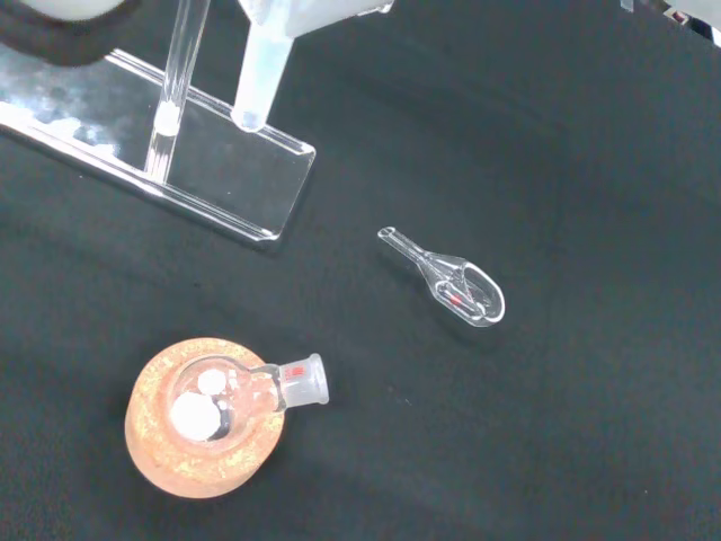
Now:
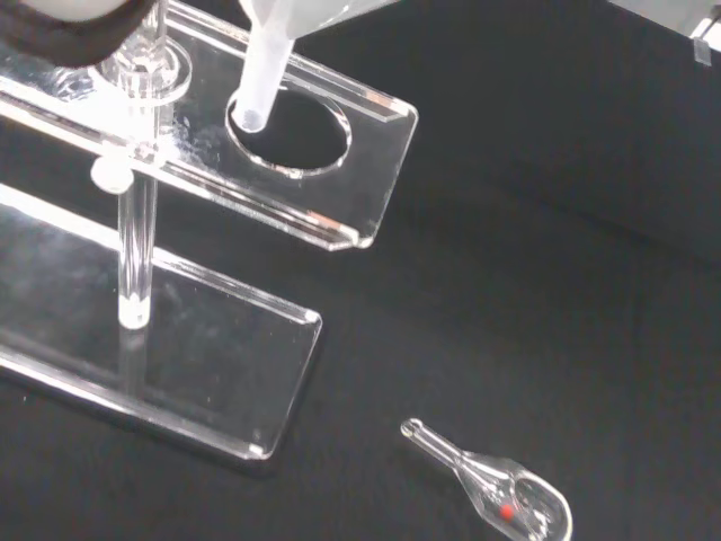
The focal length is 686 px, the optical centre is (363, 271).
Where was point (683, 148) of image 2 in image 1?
[608, 65]
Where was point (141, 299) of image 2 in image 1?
[177, 106]
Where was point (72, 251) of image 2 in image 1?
[114, 73]
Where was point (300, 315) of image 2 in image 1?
[297, 147]
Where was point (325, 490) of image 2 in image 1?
[318, 269]
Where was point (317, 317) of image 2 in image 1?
[311, 149]
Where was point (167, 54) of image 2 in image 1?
out of view
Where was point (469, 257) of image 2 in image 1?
[432, 123]
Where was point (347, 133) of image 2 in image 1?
out of view
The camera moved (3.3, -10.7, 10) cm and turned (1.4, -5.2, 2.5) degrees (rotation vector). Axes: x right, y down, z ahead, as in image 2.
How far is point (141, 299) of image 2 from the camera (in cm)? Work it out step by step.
Match in image 1: (177, 106)
Lens distortion: small
With the camera's turn undone = (177, 106) rotated by (-1.4, 5.2, -2.5) degrees = (237, 134)
Shift in y = 134 - 299 = -165 px
Pixels from centre = 134 - 271 = -137 px
Depth = (focal length * move down - pixels from centre * move ahead) / shift = (686 * (-10.7) - (-137) * 10) / (-165) = (-7340.2 - (-1370)) / (-165) = -5970.2 / (-165) = 36.2 cm
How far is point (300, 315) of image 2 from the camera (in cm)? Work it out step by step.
Match in image 1: (297, 147)
Lens distortion: small
With the camera's turn undone = (297, 147) rotated by (-1.4, 5.2, -2.5) degrees = (355, 166)
Shift in y = 166 - 315 = -149 px
Pixels from centre = 166 - 271 = -105 px
Depth = (focal length * move down - pixels from centre * move ahead) / shift = (686 * (-10.7) - (-105) * 10) / (-149) = (-7340.2 - (-1050)) / (-149) = -6290.2 / (-149) = 42.2 cm
